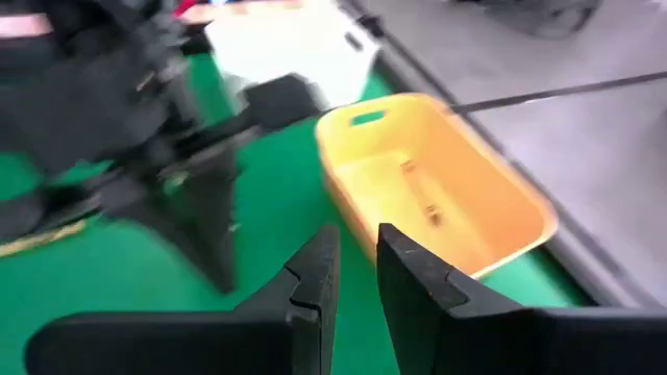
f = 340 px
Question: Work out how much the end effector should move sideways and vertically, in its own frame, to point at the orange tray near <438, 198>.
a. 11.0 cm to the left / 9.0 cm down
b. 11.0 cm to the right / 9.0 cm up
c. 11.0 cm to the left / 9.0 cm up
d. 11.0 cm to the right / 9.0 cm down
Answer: d.

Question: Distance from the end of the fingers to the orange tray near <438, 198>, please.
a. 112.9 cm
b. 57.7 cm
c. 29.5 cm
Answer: c.

